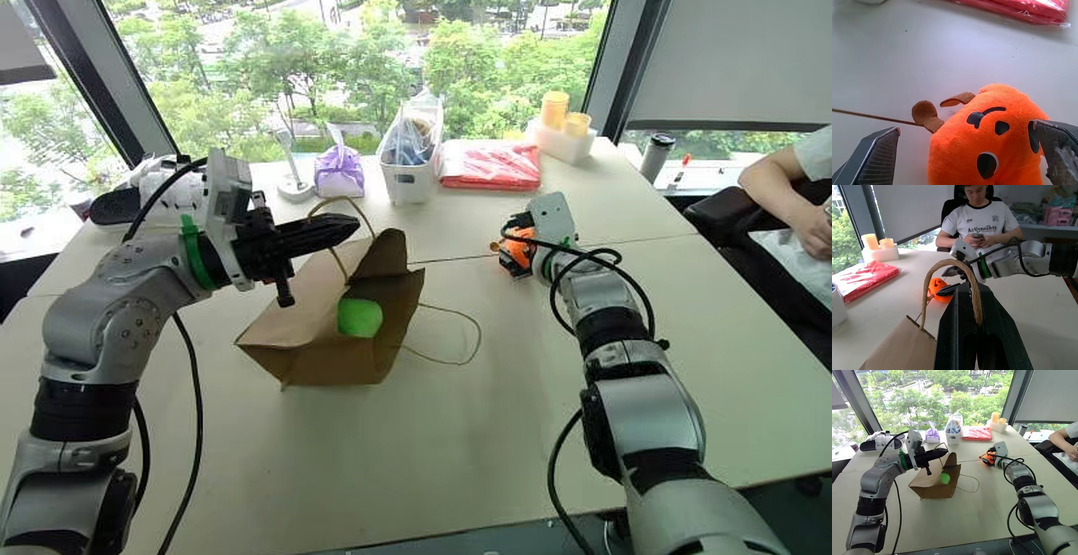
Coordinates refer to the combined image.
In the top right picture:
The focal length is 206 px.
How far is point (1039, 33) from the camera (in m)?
0.26
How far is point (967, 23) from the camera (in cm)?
25.6
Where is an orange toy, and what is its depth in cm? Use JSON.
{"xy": [991, 150], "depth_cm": 11.2}
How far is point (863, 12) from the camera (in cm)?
24.3
